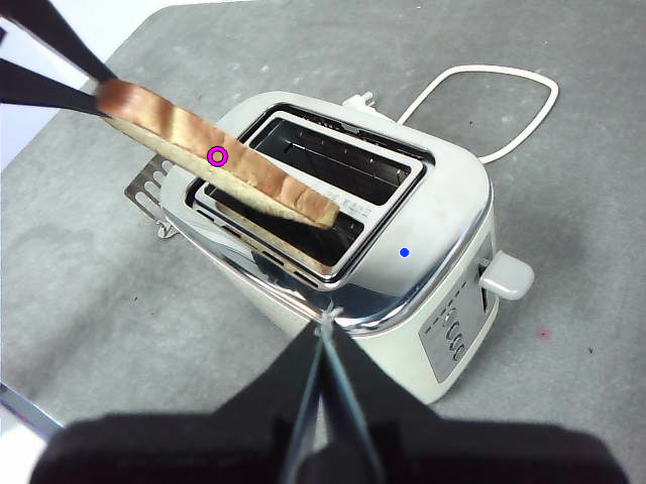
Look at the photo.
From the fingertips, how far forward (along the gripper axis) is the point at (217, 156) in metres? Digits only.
0.108

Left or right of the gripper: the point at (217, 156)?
left

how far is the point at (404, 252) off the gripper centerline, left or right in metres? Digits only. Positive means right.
+0.044

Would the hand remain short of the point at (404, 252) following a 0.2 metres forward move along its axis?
no

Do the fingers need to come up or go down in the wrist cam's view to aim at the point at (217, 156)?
up

